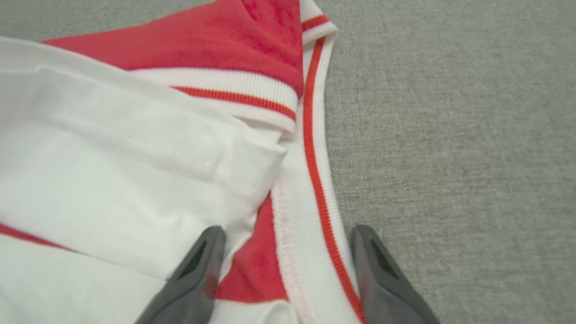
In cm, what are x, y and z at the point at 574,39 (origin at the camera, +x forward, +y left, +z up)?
(14.6, -12.9, 5.6)

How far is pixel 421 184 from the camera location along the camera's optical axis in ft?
0.319

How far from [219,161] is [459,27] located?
12.9 centimetres

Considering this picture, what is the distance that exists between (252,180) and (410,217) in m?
0.047

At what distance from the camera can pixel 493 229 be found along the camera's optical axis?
3.42 inches

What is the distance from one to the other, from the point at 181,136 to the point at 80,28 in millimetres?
122

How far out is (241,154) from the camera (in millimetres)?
97

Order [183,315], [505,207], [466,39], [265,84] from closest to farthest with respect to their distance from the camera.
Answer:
[183,315] → [505,207] → [265,84] → [466,39]

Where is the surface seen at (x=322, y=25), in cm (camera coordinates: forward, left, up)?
(14.0, -1.4, 5.8)

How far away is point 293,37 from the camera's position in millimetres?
122

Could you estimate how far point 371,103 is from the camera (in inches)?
4.74

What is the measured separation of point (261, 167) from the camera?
0.096 metres

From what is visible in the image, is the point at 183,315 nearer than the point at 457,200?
Yes

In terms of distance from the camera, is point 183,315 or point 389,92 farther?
point 389,92

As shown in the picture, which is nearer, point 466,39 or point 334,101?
point 334,101

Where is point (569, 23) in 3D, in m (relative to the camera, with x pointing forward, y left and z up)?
(0.155, -0.135, 0.067)

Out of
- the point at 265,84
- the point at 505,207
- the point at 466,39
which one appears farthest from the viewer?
the point at 466,39

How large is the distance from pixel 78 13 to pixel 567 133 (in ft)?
0.787

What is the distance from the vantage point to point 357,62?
0.136m

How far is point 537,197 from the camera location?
3.62 inches

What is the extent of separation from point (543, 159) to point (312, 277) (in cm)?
8.1

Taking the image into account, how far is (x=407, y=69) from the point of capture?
131mm

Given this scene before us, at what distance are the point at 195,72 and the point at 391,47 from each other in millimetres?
84
